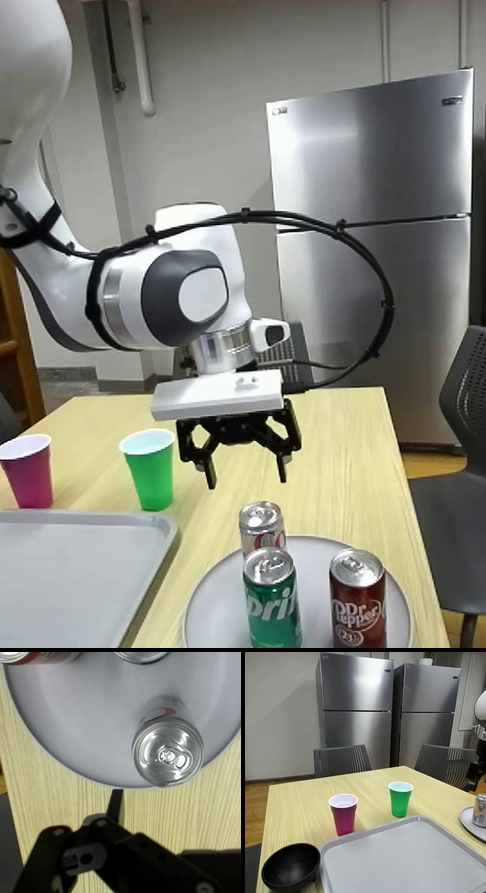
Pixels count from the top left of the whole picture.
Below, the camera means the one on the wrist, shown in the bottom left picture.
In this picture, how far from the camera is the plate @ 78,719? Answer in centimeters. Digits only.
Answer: 28.9
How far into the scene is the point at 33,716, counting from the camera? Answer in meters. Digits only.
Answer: 0.288
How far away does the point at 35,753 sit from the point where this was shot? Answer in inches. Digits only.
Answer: 12.6
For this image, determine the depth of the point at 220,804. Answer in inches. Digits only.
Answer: 12.3
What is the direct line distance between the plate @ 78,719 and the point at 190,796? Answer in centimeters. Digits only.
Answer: 17.1
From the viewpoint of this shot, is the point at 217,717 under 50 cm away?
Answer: yes
